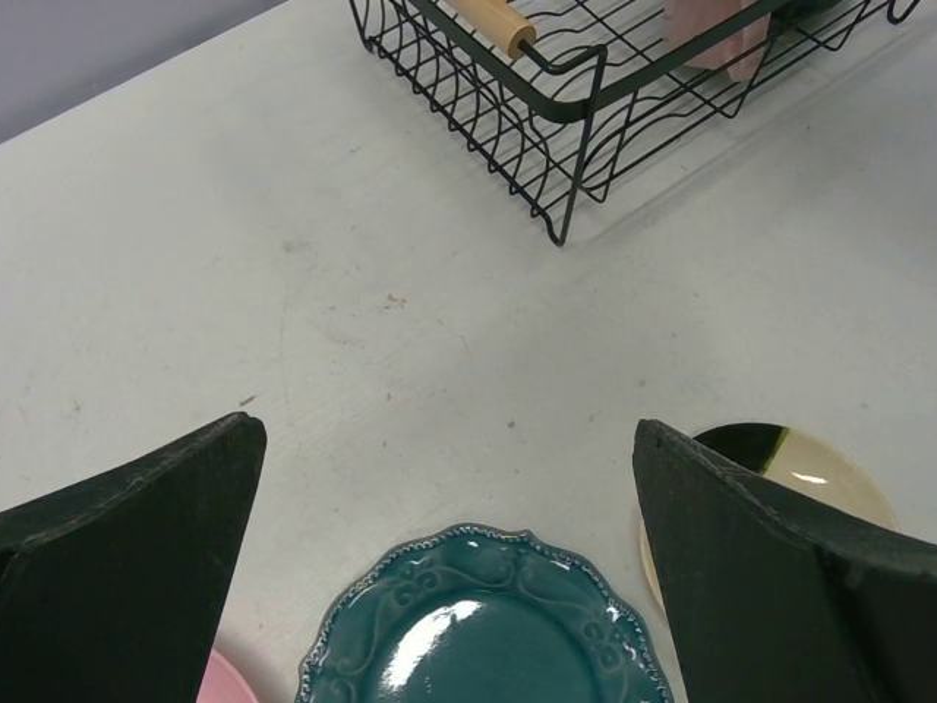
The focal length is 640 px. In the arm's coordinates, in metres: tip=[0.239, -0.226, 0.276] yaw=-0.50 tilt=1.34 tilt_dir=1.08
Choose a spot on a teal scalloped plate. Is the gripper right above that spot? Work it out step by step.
Teal scalloped plate: at (485, 618)
Where the gripper would land: (476, 574)
Offset right in the image ≈ 0.005 m
Offset up in the image ≈ -0.024 m
Image right, in the arm's axes = (cos(yaw), sin(yaw)) = (cos(-0.50), sin(-0.50)) = (0.878, -0.479)
Image up, in the arm's axes = (-sin(yaw), cos(yaw)) = (0.479, 0.878)
Move = offset right × image right + offset up × image up = 0.005 × (0.878, -0.479) + (-0.024) × (0.479, 0.878) = (-0.007, -0.023) m
Goal = tip + move = (0.239, -0.226) + (-0.007, -0.023) = (0.232, -0.249) m
Distance to move = √((-0.007)² + (-0.023)²) = 0.024 m
Lined up (within 0.02 m)? 0.024 ≥ 0.02, so no
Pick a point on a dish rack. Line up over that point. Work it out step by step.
Dish rack: at (554, 113)
Where the gripper would land: (476, 574)
Offset right in the image ≈ 0.046 m
Offset up in the image ≈ 0.225 m
Image right, in the arm's axes = (cos(yaw), sin(yaw)) = (cos(-0.50), sin(-0.50)) = (0.878, -0.479)
Image up, in the arm's axes = (-sin(yaw), cos(yaw)) = (0.479, 0.878)
Move = offset right × image right + offset up × image up = 0.046 × (0.878, -0.479) + 0.225 × (0.479, 0.878) = (0.148, 0.176) m
Goal = tip + move = (0.239, -0.226) + (0.148, 0.176) = (0.387, -0.050) m
Distance to move = √(0.148² + 0.176²) = 0.230 m
Lined up before the move (within 0.02 m)? 0.230 ≥ 0.02, so no
